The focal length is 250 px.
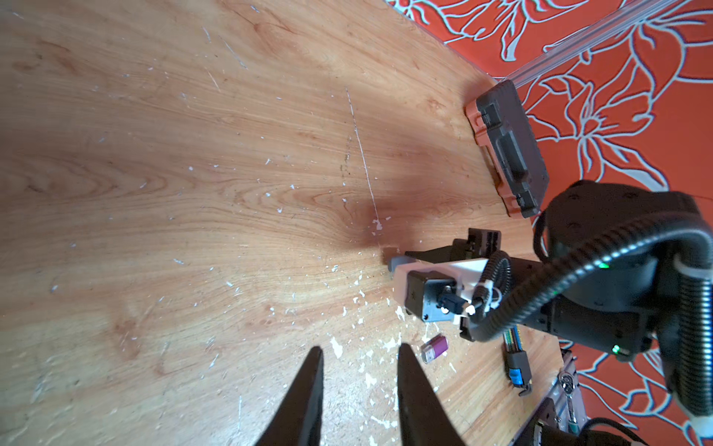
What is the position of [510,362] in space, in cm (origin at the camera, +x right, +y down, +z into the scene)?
(26.1, 23.9, 43.6)

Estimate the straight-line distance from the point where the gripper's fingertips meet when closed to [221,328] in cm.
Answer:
15.3

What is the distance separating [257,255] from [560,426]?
27.82 inches

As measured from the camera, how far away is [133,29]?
0.198 meters

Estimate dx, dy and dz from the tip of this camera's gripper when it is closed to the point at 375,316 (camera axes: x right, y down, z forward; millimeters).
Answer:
(17, 59, 195)

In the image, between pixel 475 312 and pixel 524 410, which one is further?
pixel 524 410

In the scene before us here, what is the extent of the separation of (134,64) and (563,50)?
914 millimetres

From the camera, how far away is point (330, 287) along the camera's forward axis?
0.262m

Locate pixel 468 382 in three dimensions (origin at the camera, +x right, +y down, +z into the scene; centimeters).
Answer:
(16.1, 23.2, 37.3)

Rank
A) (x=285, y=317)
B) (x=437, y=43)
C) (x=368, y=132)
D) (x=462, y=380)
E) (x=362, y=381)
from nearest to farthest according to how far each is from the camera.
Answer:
(x=285, y=317) → (x=362, y=381) → (x=368, y=132) → (x=462, y=380) → (x=437, y=43)

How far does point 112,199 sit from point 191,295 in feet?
0.266

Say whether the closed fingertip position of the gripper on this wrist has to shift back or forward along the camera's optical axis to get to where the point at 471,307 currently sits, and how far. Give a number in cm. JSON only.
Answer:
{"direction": "forward", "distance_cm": 9.8}

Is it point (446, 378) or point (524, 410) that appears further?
point (524, 410)

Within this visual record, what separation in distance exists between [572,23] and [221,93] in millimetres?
813

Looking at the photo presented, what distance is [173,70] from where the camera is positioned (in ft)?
0.688

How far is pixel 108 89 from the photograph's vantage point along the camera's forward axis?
181mm

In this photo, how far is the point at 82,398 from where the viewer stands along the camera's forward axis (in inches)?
5.82

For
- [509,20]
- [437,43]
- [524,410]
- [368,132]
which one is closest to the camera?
[368,132]

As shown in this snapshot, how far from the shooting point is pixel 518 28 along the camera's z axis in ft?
1.934

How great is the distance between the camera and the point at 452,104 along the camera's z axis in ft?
1.672

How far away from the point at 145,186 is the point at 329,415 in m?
0.241

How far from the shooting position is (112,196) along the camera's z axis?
0.172 m

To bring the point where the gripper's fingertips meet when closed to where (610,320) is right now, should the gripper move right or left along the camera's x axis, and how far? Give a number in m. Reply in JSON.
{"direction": "right", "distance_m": 0.187}

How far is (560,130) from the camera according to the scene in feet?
2.249

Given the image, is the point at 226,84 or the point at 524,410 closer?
the point at 226,84

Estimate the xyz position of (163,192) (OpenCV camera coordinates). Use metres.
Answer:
(-0.150, -0.017, 0.190)

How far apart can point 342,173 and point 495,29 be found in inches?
22.19
